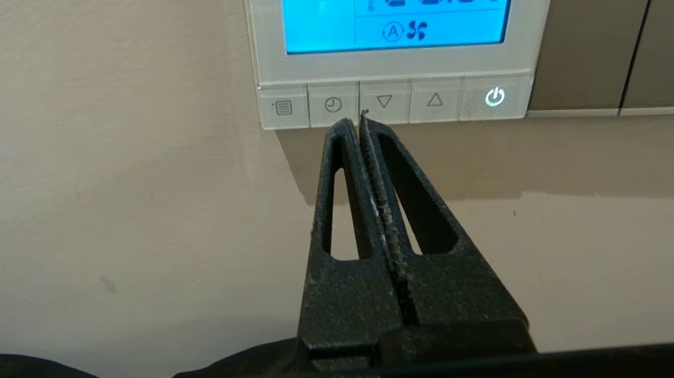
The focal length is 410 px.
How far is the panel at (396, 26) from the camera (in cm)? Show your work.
Real size: about 8.1 cm
Edge pixels: (252, 26), (544, 26)
Size in the image = 544 - 252 = 292 px
Depth = focal length * real size / size in the image = 410 * 8.1 / 292 = 11.4 cm
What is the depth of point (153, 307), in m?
0.198
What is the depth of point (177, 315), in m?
0.200
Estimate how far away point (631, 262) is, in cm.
17.8
